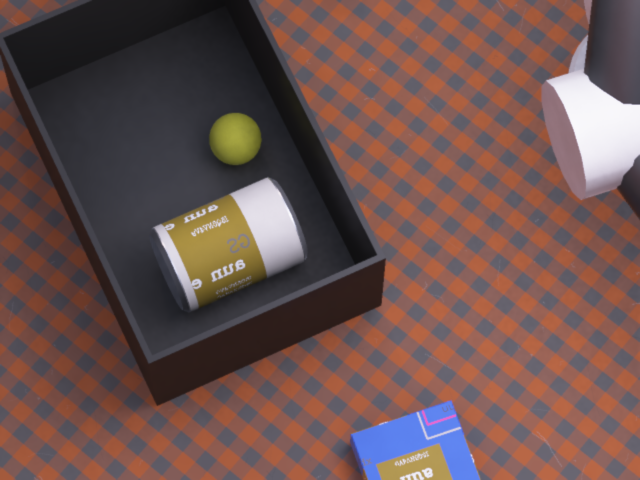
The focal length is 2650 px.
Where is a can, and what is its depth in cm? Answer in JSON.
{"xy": [228, 244], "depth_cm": 209.0}
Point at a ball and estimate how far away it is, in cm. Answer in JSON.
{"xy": [235, 138], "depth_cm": 215.3}
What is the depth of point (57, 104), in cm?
220.6
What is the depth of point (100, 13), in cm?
213.9
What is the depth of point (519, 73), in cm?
222.1
